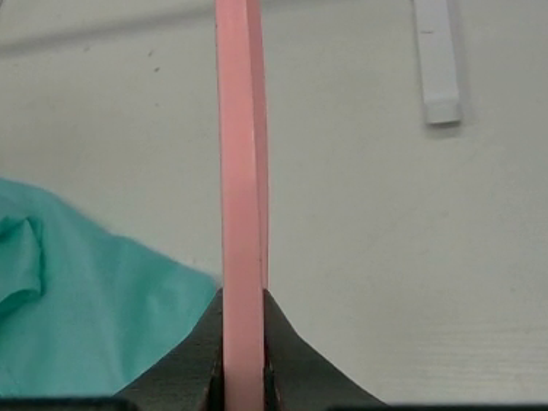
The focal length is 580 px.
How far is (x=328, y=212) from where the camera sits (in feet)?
1.623

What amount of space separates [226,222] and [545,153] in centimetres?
43.4

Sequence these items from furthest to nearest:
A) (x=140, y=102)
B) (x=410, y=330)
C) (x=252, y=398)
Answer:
(x=140, y=102), (x=410, y=330), (x=252, y=398)

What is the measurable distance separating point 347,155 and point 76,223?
248 mm

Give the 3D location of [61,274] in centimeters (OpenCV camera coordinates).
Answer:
(-18.4, 6.0, 48.8)

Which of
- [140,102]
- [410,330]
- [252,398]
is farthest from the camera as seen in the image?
[140,102]

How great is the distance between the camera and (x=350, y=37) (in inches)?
22.53

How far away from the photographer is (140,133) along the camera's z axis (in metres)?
0.589

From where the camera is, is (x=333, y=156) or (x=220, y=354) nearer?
(x=220, y=354)

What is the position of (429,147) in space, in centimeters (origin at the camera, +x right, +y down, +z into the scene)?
(13.2, -4.9, 49.7)

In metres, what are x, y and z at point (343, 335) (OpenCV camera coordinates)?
(0.053, 0.101, 0.446)

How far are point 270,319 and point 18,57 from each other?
68.4 centimetres

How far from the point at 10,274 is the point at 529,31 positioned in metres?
0.516

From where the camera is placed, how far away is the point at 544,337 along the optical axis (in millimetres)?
409

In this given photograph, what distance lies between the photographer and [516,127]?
0.485m

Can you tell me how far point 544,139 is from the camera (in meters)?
0.474

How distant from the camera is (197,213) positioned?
0.529 m

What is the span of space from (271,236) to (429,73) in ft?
0.648

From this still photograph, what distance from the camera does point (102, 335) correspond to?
460 mm

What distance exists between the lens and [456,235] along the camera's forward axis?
18.02 inches

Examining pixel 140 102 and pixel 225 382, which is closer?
pixel 225 382

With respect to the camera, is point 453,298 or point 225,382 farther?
point 453,298

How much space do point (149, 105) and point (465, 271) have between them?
35.6 cm
